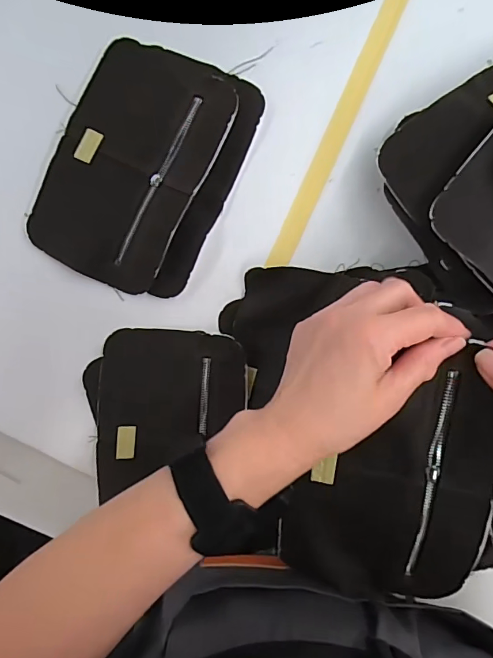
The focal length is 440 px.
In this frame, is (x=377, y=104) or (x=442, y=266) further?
(x=377, y=104)

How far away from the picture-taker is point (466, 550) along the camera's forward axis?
28.5 centimetres

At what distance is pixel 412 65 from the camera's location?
353 millimetres

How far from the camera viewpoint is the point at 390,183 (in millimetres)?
317

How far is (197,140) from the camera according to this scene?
0.365m

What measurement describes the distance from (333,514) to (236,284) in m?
0.194

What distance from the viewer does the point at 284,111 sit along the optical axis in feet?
1.190

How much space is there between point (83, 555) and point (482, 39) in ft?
1.510

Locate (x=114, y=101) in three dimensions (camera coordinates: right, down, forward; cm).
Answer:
(-11.2, -19.3, 37.1)

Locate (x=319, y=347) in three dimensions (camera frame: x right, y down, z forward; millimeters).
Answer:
(41, 10, 244)

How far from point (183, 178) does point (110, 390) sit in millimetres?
191

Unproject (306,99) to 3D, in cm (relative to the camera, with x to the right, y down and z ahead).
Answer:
(4.9, -18.9, 36.1)

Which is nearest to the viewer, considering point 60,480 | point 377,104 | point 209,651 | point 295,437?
point 295,437

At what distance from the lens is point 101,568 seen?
22.4cm

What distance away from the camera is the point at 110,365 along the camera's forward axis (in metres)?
0.383

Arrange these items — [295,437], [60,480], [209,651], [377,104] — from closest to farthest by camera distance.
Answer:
1. [295,437]
2. [209,651]
3. [377,104]
4. [60,480]

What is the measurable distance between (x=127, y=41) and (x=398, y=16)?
22.4cm

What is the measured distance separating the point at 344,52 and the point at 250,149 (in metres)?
0.109

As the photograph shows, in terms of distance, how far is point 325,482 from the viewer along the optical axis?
11.66 inches

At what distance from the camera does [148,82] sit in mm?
367

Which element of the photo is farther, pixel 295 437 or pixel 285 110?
pixel 285 110

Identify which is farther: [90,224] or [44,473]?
[44,473]

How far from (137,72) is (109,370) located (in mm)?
254
